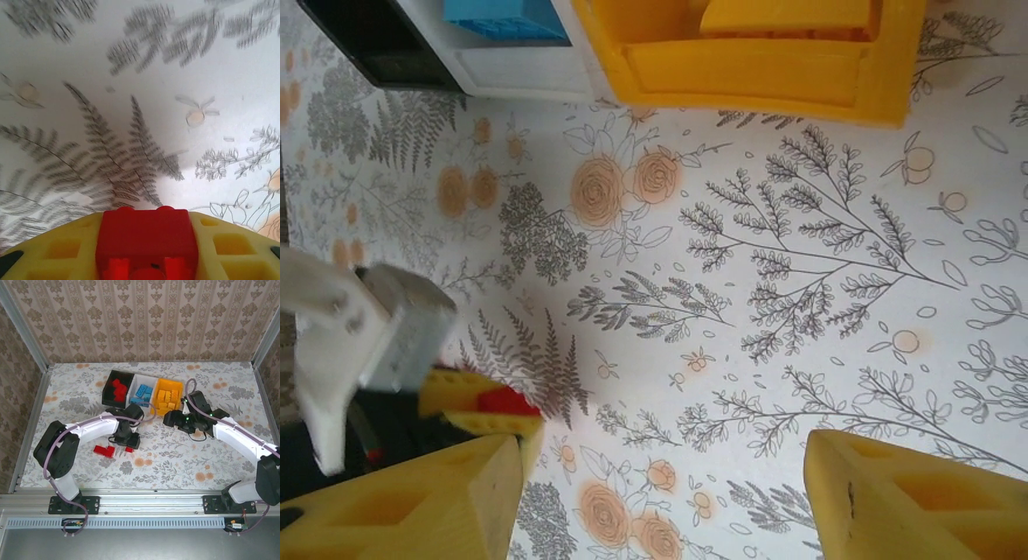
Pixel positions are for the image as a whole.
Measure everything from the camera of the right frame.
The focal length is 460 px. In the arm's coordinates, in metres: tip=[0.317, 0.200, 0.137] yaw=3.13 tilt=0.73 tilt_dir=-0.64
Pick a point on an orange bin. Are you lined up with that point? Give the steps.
Orange bin: at (748, 72)
Spot straight below the gripper: (830, 352)
Gap right in the image ≈ -0.015 m
Gap up in the image ≈ 0.108 m
Image right, in the arm's axes = (cos(yaw), sin(yaw)) = (cos(3.13), sin(3.13)) = (-1.000, 0.012)
Image up, in the arm's axes = (-sin(yaw), cos(yaw)) = (-0.012, -1.000)
Move = gap right × image right + gap up × image up = -0.015 × (-1.000, 0.012) + 0.108 × (-0.012, -1.000) = (0.014, -0.108) m
Target = tip + move = (0.317, 0.200) + (0.014, -0.108) = (0.331, 0.092) m
Length of the move = √(0.014² + (-0.108)²) = 0.109 m
Lined up (within 0.02 m)? 0.109 ≥ 0.02, so no
